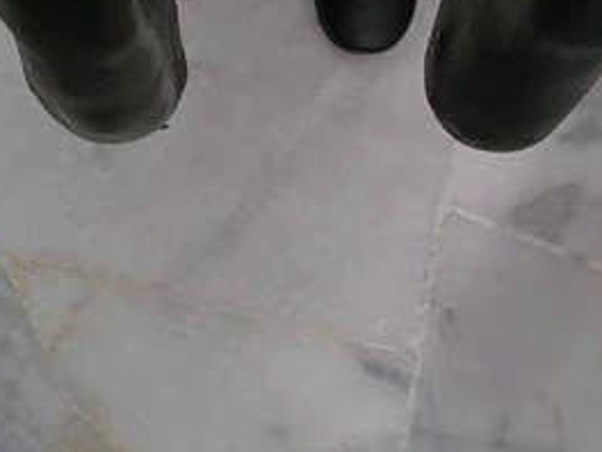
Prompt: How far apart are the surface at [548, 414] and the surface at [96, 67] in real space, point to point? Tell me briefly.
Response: Approximately 62.5cm.

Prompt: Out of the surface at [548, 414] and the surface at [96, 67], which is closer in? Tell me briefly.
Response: Closer: the surface at [96, 67]

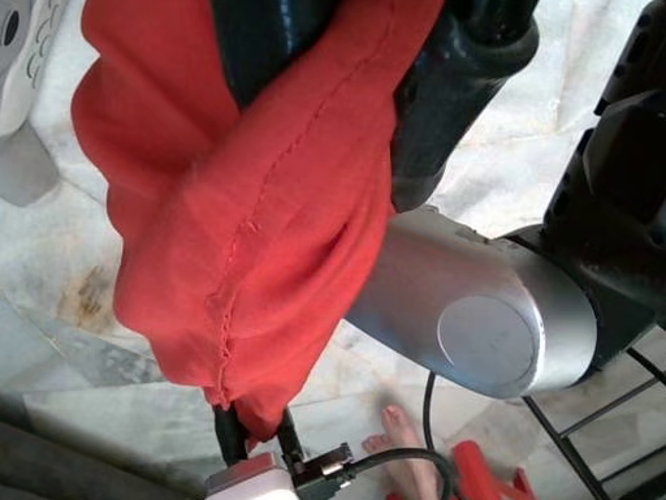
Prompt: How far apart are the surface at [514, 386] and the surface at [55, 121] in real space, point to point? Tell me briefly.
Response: Approximately 76.7cm.

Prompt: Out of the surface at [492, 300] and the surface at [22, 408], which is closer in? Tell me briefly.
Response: Closer: the surface at [492, 300]

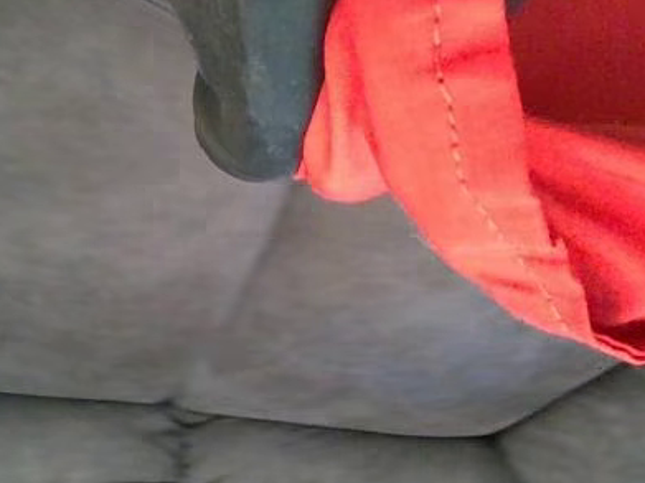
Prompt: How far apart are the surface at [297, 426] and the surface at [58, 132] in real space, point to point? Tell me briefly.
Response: Approximately 56.2cm.

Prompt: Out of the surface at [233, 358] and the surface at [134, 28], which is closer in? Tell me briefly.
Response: Closer: the surface at [134, 28]

